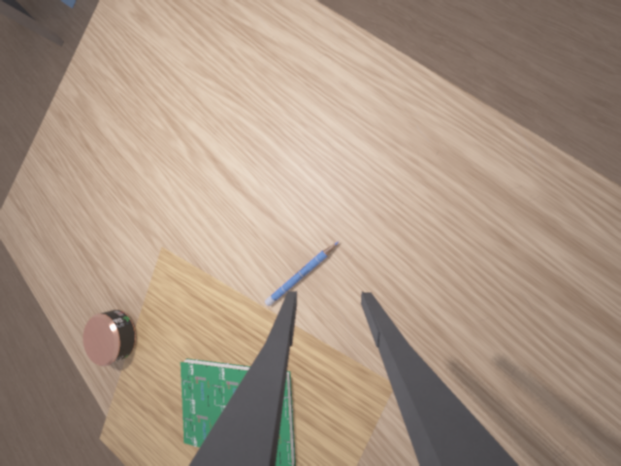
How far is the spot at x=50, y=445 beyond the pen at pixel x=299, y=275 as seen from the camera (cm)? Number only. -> 131.1
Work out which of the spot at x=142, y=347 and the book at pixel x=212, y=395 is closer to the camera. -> book at pixel x=212, y=395
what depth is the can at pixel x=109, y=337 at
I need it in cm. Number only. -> 41.5
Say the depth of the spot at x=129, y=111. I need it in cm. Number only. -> 45.4
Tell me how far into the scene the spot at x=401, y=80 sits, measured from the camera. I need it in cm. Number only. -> 30.2
